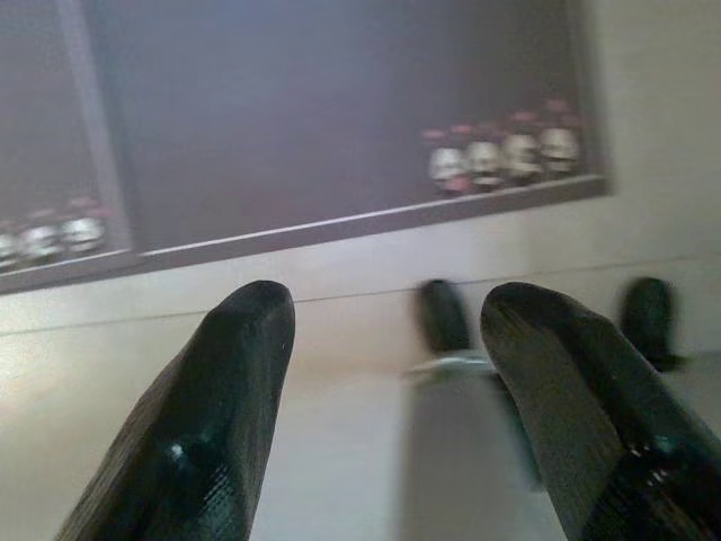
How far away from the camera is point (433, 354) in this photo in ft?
2.098

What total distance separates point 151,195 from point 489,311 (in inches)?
25.10

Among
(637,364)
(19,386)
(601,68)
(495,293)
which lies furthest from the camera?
(19,386)

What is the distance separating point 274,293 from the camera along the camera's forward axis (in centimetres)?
9.6

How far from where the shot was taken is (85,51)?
0.619m

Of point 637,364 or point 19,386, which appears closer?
point 637,364

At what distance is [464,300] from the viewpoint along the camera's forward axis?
0.636 m

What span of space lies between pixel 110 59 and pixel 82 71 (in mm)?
43

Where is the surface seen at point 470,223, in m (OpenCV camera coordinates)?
(0.145, -0.065, 0.624)

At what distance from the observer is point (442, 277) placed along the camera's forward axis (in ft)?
2.086

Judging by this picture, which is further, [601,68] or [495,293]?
[601,68]

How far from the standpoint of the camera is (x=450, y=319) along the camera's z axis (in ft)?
2.041

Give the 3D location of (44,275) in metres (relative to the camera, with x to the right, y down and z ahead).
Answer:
(-0.473, 0.007, 0.664)

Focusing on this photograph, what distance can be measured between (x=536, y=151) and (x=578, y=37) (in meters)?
0.156

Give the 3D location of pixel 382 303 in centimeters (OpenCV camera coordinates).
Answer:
(2.5, 4.7, 64.4)

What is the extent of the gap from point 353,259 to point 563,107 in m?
0.348

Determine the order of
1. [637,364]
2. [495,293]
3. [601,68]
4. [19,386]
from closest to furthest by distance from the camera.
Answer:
[637,364], [495,293], [601,68], [19,386]

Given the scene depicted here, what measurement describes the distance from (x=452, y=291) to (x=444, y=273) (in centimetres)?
2.7

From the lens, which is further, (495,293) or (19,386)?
(19,386)

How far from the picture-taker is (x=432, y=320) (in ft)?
2.058

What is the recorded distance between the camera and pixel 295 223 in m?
0.635

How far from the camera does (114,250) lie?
0.649 m

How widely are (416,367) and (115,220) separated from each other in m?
0.477
